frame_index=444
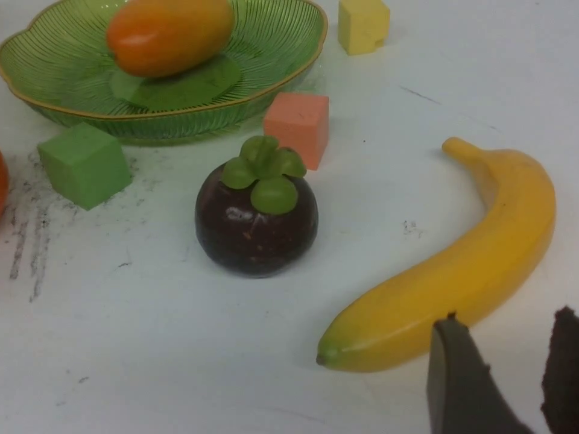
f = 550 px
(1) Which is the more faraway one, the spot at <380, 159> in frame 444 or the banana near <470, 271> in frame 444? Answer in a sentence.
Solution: Between the spot at <380, 159> in frame 444 and the banana near <470, 271> in frame 444, the more distant from the lens is the spot at <380, 159> in frame 444.
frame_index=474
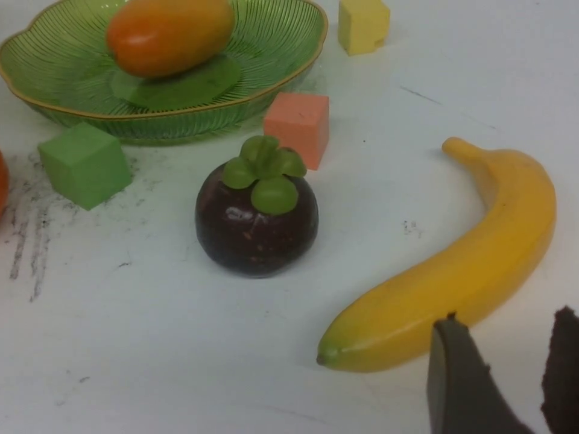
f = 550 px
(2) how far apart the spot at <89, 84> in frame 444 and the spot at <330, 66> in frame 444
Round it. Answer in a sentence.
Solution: Going straight from the spot at <89, 84> in frame 444 to the spot at <330, 66> in frame 444 covers 20 centimetres.
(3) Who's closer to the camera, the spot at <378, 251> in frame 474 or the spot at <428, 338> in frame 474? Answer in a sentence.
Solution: Looking at the spot at <378, 251> in frame 474 and the spot at <428, 338> in frame 474, the camera sits closer to the spot at <428, 338> in frame 474.
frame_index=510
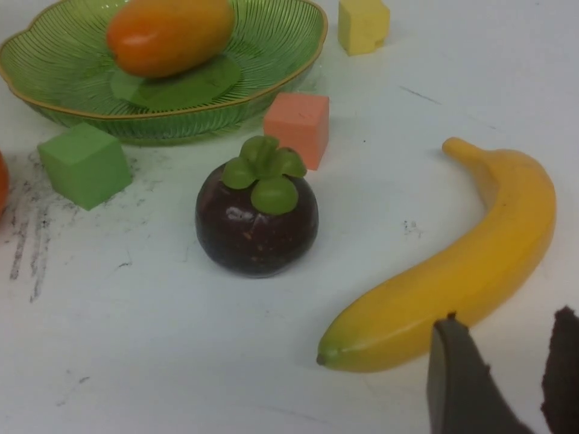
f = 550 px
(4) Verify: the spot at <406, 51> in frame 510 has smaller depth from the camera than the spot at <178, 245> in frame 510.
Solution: No.
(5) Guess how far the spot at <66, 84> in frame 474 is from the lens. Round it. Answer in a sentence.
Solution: Measured from the camera, the spot at <66, 84> in frame 474 is 45 centimetres away.
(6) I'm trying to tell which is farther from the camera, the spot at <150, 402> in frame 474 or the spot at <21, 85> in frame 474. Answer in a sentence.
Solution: Measured from the camera, the farther of the spot at <150, 402> in frame 474 and the spot at <21, 85> in frame 474 is the spot at <21, 85> in frame 474.
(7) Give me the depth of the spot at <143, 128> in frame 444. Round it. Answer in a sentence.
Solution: Along the camera's viewing axis, the spot at <143, 128> in frame 444 is 36 centimetres out.
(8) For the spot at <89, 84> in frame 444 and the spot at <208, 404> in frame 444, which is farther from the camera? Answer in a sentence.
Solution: As for the spot at <89, 84> in frame 444 and the spot at <208, 404> in frame 444, the farther away is the spot at <89, 84> in frame 444.
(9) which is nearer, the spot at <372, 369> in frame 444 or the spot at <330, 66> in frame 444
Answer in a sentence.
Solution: Out of the spot at <372, 369> in frame 444 and the spot at <330, 66> in frame 444, closest to the camera is the spot at <372, 369> in frame 444.
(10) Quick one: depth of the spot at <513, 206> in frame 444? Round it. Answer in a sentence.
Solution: From the look of it, the spot at <513, 206> in frame 444 is 27 centimetres from the camera.
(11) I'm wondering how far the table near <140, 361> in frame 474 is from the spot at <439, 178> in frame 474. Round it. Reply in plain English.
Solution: Straight-line distance, the spot at <439, 178> in frame 474 to the table near <140, 361> in frame 474: 21 centimetres.
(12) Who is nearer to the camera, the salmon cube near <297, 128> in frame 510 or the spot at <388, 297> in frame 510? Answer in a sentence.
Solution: The nearer to the camera, of the salmon cube near <297, 128> in frame 510 and the spot at <388, 297> in frame 510, is the spot at <388, 297> in frame 510.
